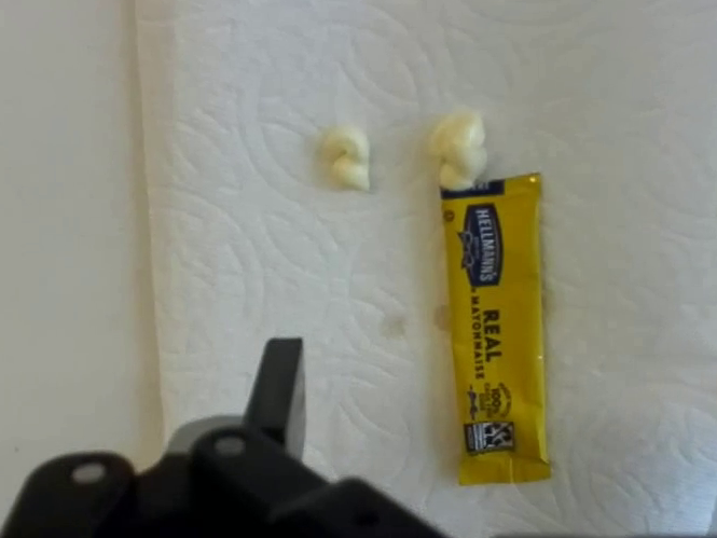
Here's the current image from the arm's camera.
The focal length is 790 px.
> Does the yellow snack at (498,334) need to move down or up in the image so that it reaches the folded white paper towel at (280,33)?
up
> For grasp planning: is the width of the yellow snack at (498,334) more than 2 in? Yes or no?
no
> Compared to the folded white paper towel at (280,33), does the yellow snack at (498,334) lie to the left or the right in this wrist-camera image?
right
